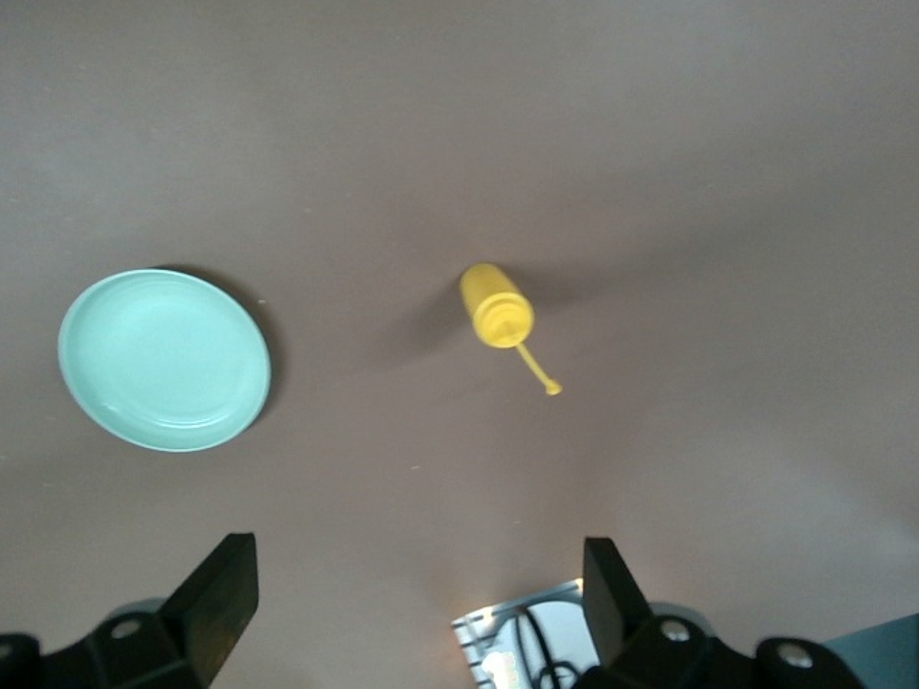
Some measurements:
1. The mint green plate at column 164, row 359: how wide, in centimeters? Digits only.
20
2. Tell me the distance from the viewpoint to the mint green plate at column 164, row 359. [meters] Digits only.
0.58
